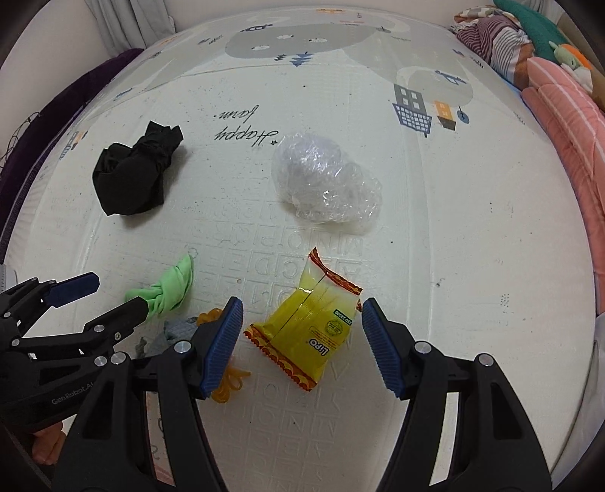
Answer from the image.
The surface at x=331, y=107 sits 0.251 m from the camera.
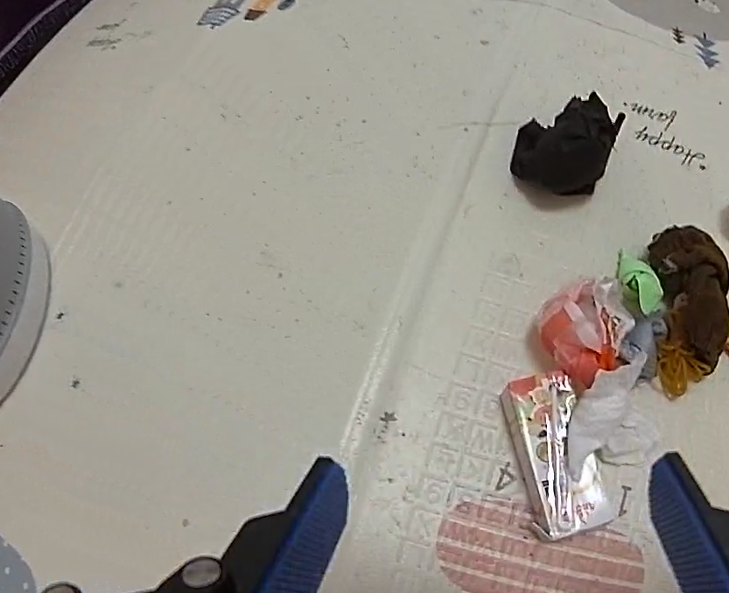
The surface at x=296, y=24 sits 0.625 m from the camera.
